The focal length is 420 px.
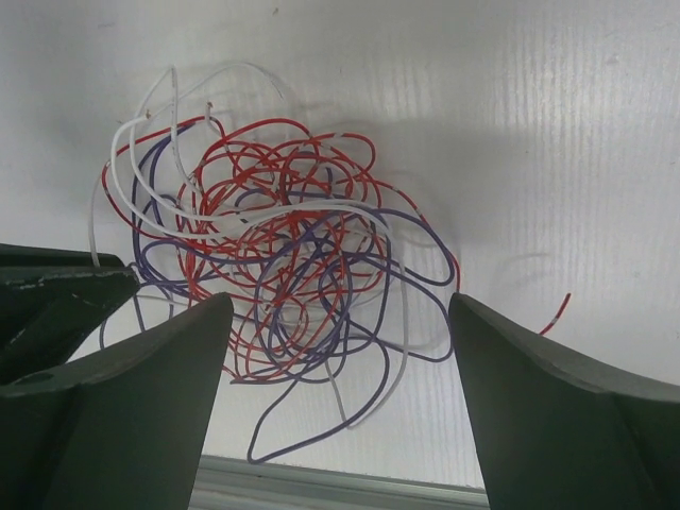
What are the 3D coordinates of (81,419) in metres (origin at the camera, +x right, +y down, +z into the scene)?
(-0.042, 0.026, 0.067)

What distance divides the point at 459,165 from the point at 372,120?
0.137 ft

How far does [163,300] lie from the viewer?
0.797 feet

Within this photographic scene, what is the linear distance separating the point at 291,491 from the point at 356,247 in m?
0.188

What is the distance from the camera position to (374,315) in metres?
0.212

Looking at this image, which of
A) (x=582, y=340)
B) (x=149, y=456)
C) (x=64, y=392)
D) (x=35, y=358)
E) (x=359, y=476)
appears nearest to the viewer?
(x=64, y=392)

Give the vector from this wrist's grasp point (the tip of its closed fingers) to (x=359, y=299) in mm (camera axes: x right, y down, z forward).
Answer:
(11, 2, 61)

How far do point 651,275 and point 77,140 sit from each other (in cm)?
28.4

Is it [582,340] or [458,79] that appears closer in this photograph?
[458,79]

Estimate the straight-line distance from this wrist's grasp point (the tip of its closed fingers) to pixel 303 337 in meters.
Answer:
0.081

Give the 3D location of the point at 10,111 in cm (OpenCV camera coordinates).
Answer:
(-18.0, -8.1, 22.3)

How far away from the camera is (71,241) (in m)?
0.246

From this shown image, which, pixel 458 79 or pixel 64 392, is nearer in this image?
pixel 64 392

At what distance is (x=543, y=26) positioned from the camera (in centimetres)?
15.0

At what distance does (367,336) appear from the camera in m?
0.217

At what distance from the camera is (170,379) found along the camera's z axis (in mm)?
100

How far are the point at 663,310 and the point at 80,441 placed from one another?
8.30 inches

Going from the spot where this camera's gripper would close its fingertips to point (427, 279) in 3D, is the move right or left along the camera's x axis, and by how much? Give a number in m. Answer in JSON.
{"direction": "right", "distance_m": 0.042}

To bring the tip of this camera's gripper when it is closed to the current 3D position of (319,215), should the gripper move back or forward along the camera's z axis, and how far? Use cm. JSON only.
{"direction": "forward", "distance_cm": 3.6}

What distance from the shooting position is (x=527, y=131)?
0.538 feet

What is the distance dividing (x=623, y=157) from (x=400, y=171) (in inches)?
3.41

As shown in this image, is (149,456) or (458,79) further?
(458,79)

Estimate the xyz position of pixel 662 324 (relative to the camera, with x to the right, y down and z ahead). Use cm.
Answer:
(13.9, 2.8, 17.8)

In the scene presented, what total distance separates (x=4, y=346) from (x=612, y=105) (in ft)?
0.790

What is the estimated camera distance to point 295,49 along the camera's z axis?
0.573ft

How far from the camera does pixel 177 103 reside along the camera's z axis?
19.7 cm

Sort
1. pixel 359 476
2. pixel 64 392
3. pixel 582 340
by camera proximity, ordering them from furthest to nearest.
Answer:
pixel 359 476 → pixel 582 340 → pixel 64 392
